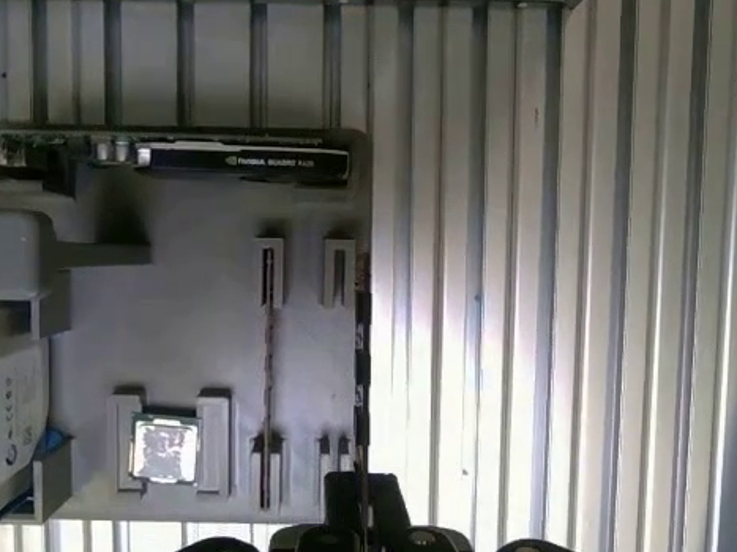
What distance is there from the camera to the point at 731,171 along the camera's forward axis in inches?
14.15

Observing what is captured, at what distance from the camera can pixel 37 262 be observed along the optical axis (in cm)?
19.1

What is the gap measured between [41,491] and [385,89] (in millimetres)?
271

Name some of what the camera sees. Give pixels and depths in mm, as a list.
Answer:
- card (240,158): 257 mm
- ram (267,372): 331 mm
- tray (193,311): 329 mm
- CPU (163,450): 320 mm

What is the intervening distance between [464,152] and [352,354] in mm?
124

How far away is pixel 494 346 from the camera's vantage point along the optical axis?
35.0 cm

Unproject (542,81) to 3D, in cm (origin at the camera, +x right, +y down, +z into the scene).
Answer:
(9.2, -10.4, 34.6)

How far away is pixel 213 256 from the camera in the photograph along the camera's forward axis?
1.079ft

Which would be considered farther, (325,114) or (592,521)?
(592,521)

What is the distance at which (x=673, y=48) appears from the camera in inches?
13.86

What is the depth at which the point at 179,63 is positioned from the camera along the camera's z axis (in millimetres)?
329

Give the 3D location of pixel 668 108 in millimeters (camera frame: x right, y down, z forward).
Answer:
(162, -91, 354)

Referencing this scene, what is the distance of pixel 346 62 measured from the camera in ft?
1.100

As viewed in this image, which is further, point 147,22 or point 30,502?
point 147,22

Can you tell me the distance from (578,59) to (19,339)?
0.323m

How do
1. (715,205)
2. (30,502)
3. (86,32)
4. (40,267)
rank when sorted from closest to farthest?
1. (40,267)
2. (30,502)
3. (86,32)
4. (715,205)

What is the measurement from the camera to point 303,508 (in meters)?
0.338

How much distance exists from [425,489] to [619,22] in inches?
10.84
